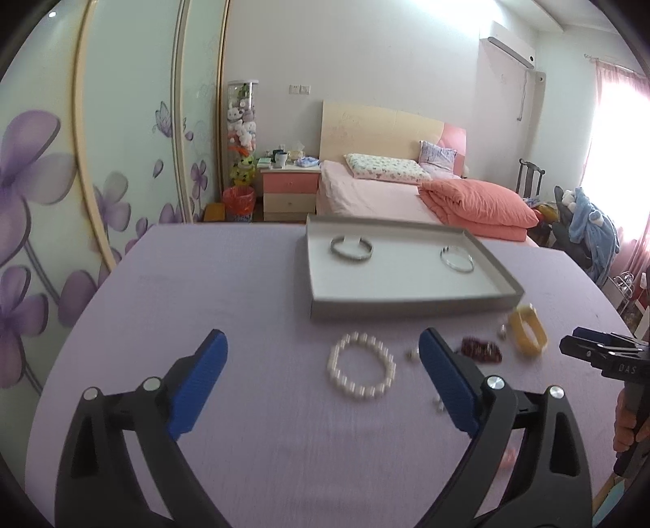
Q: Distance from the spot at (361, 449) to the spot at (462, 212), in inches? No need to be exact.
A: 51 in
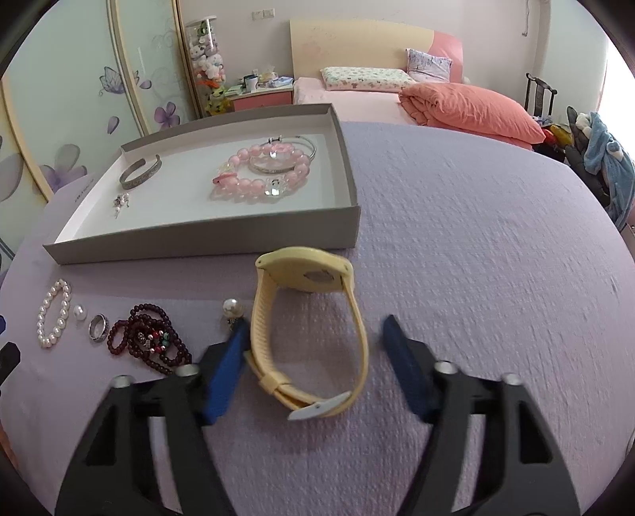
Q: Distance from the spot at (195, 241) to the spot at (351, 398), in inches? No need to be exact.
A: 5 in
